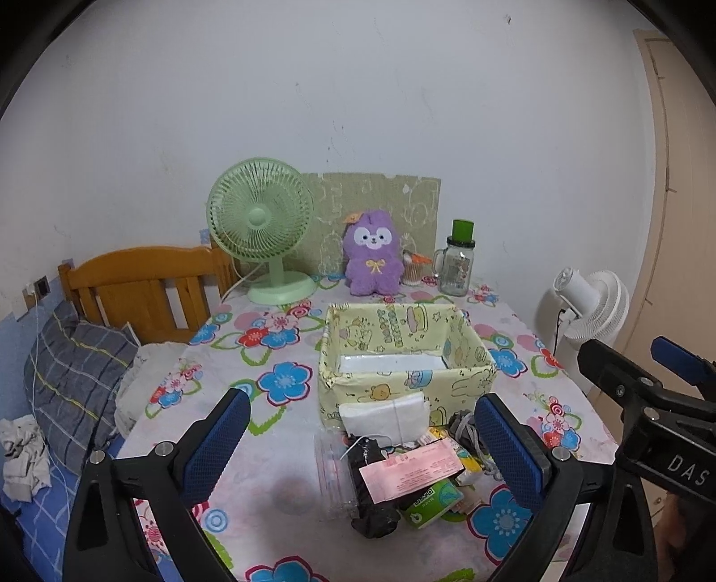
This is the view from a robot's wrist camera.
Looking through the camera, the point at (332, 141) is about 60.9 centimetres away.
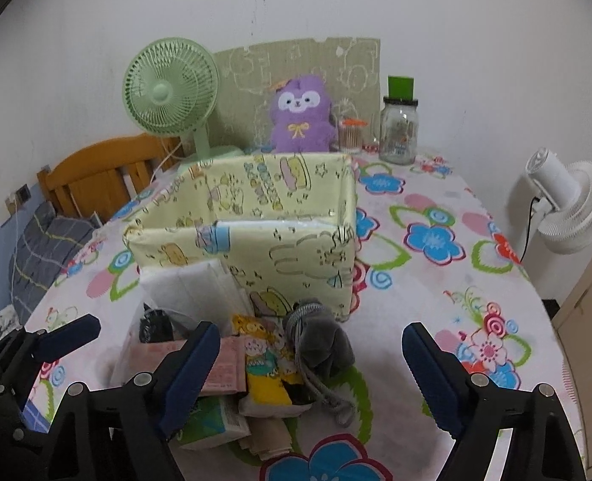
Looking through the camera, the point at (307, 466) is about 12.6 centimetres away.
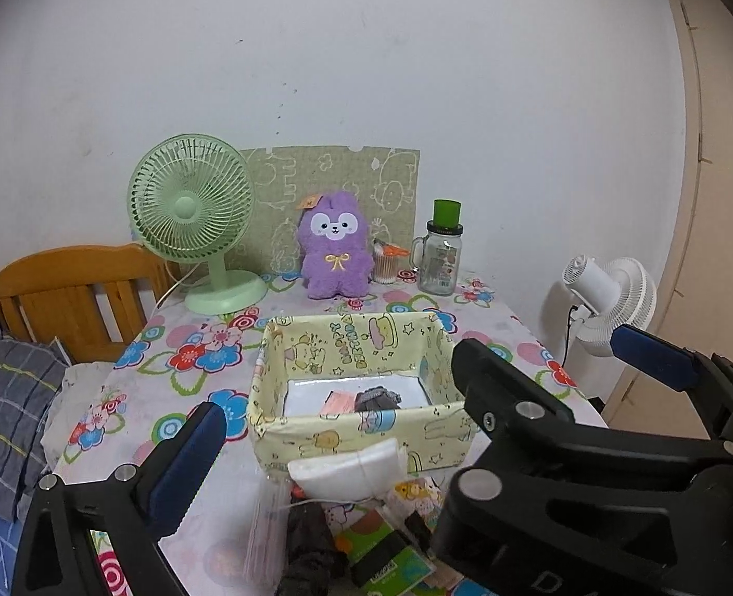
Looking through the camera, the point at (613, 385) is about 116.8 centimetres away.
